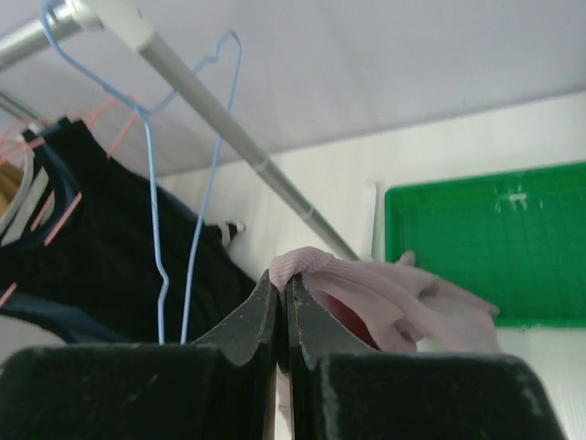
Point (526, 29) to point (244, 280), how far? Use mm. Leave out the unit.
641
Quick one: depth of point (180, 192)? Use mm. Leave out the unit.
990
From where this photo was taken, how far away is point (244, 280)? Use mm. Leave out the unit.
704
